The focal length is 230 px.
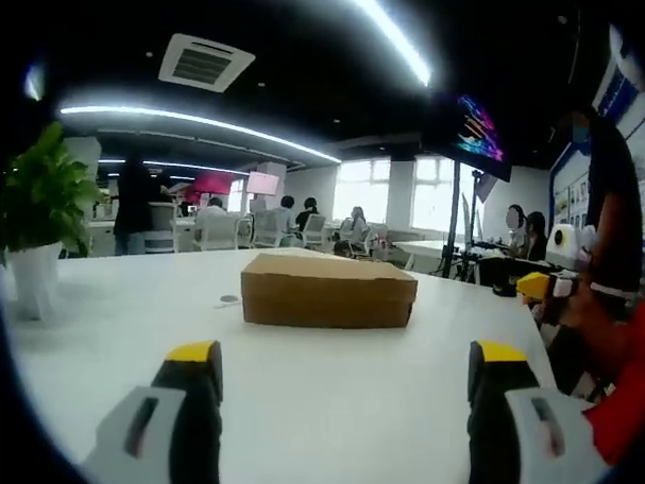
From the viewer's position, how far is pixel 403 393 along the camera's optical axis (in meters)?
0.202

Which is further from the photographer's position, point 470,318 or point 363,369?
point 470,318

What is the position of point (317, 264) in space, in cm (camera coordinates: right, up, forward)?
(-1.0, -4.4, 43.5)

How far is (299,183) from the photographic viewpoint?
6.697 meters

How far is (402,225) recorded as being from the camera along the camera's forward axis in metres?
4.916

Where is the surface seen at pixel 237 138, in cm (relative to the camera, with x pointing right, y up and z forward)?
(-190.8, 227.9, 434.4)

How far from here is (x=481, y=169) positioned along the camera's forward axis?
2.748 ft

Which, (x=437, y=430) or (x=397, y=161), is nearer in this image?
(x=437, y=430)

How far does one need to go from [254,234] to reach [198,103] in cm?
231.0

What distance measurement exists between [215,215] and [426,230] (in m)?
4.180

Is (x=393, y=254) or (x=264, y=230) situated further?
(x=393, y=254)

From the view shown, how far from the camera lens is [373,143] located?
14.628 feet

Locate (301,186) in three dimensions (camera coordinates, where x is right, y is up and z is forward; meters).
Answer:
(-0.655, 1.686, 6.656)

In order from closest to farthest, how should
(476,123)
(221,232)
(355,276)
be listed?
(355,276) → (476,123) → (221,232)

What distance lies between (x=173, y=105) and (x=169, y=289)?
3.478 m

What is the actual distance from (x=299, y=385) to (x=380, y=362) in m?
0.120

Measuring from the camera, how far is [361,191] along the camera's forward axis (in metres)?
5.534

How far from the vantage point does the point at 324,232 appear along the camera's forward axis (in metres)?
4.305

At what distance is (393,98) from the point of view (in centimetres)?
264.2

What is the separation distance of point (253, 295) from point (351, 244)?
13.115ft

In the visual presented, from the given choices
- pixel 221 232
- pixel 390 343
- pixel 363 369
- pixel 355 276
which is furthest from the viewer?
pixel 221 232

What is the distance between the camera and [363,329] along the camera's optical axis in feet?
1.215

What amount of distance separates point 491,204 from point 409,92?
280.3cm
